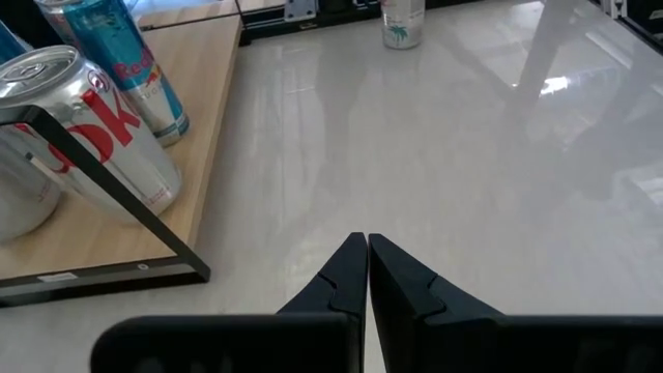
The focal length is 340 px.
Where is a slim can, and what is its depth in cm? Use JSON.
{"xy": [406, 24], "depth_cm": 43.1}
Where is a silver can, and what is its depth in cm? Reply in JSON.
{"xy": [28, 191], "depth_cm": 26.4}
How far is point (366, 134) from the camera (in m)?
0.37
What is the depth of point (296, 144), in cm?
37.4
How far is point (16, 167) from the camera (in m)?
0.26
